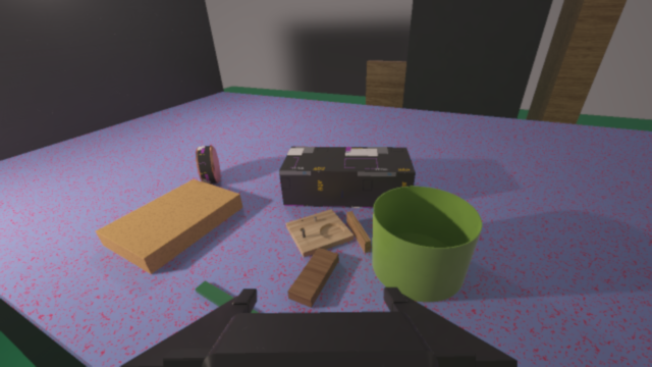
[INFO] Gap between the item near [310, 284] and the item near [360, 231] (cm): 4.3
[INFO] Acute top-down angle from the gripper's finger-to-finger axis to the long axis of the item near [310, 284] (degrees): 63
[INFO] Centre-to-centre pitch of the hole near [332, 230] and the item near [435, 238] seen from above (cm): 14.2
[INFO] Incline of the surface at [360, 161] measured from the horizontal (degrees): 0
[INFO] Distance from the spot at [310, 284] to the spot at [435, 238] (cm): 21.7
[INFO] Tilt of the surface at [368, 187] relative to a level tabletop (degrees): 90
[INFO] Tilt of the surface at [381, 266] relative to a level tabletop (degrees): 88
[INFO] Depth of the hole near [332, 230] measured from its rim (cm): 0.7
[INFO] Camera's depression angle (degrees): 30
